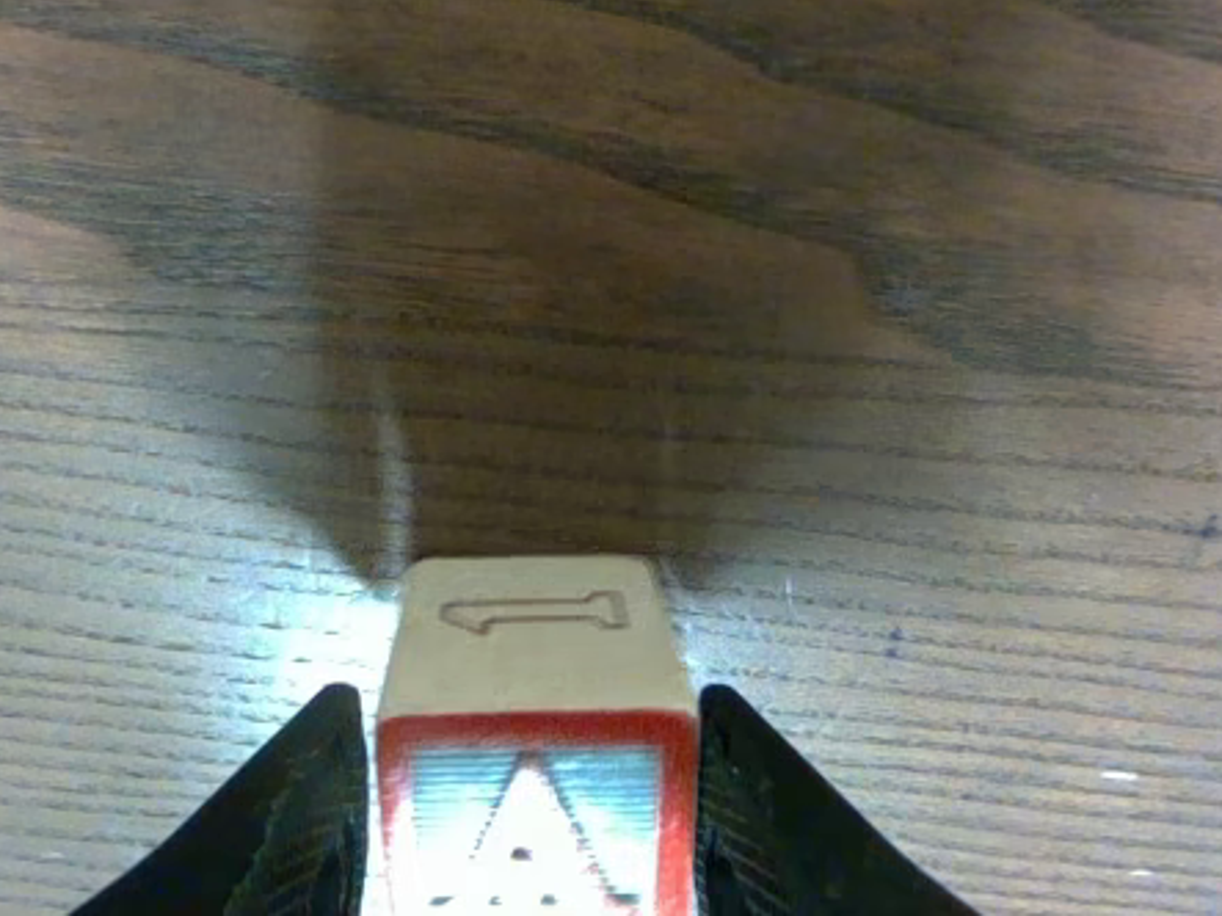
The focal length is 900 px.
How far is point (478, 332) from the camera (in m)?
0.099
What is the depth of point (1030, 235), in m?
0.095
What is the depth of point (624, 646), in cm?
9.0
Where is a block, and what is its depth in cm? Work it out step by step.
Pixel: (539, 727)
Endpoints: (379, 736), (696, 736)
Span in pixels = 696 - 379 = 317 px
Real span: about 2.9 cm
Distance = focal length * real span / span in pixels = 900 * 2.9 / 317 = 8.2 cm
